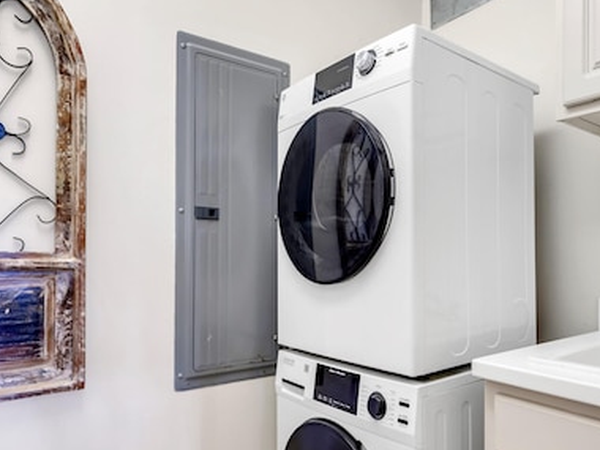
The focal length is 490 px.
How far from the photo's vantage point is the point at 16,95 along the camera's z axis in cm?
153

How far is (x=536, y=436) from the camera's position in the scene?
3.37 feet

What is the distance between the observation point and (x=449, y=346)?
50.4 inches

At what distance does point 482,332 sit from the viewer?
1374 mm

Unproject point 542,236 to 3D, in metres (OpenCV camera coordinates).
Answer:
(0.95, 0.04, 1.80)

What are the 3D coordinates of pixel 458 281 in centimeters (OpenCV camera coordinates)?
(45, 16, 132)

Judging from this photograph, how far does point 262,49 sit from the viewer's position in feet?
6.42

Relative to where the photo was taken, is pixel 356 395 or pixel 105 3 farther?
pixel 105 3

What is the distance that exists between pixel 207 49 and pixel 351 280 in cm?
98

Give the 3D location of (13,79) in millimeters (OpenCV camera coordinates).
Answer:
(-765, -389, 1530)

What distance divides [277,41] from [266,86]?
0.64ft

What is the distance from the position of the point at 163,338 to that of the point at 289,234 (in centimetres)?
54

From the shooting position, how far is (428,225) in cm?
126

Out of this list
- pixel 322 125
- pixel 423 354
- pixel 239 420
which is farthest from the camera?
pixel 239 420

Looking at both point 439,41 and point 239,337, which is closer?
point 439,41

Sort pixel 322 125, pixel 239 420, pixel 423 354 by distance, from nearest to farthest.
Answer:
pixel 423 354, pixel 322 125, pixel 239 420

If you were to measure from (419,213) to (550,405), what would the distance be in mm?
551

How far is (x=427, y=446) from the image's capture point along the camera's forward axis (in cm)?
117

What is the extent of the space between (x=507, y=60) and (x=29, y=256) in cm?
184

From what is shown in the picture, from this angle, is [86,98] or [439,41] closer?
[439,41]

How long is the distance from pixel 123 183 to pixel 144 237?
178 mm

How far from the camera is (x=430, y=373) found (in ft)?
4.07

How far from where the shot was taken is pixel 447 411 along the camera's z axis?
1.24 m
